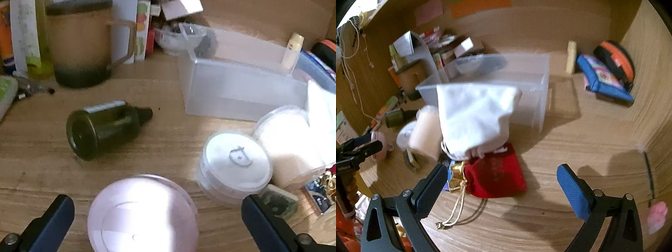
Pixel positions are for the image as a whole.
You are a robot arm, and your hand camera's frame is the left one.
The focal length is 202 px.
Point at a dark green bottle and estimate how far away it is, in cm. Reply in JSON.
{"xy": [106, 129], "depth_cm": 15.5}
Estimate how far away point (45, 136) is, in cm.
19.3
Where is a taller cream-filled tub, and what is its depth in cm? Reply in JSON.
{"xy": [287, 144], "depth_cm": 13.9}
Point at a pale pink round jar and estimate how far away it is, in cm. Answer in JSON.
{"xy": [142, 227], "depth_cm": 9.3}
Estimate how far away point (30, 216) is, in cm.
13.1
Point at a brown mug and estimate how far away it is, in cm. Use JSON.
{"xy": [83, 42], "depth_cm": 22.4}
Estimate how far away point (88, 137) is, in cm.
15.1
